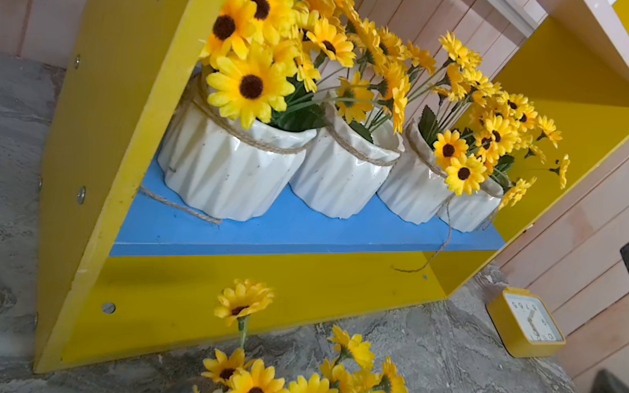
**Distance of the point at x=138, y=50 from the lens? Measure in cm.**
roughly 20.6 cm

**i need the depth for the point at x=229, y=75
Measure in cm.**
roughly 19.0 cm

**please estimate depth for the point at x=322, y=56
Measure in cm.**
roughly 25.9 cm

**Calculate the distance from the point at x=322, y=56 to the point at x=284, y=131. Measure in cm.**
roughly 5.2 cm

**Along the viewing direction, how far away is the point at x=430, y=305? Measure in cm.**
roughly 59.5 cm

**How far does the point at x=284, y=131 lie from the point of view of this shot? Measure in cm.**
roughly 26.2 cm

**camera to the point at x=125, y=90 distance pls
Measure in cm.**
roughly 21.5 cm

